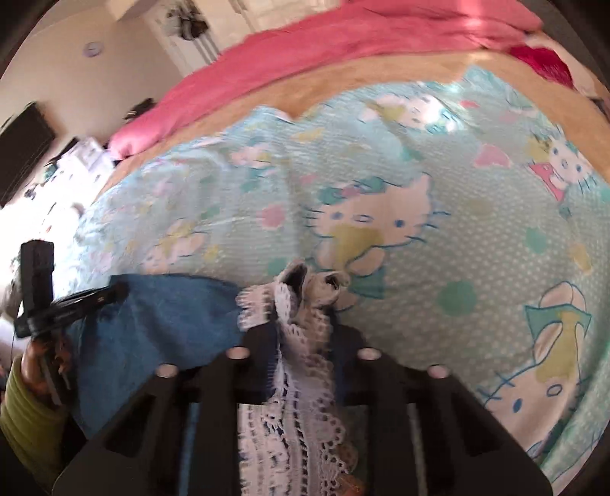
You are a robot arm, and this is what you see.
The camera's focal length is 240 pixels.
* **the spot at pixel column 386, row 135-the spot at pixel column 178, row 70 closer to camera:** the spot at pixel column 386, row 135
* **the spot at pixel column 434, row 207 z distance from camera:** 5.4 inches
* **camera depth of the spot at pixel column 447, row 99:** 8.0 inches
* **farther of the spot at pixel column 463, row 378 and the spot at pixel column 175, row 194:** the spot at pixel column 175, row 194
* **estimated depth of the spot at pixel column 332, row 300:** 4.5 inches
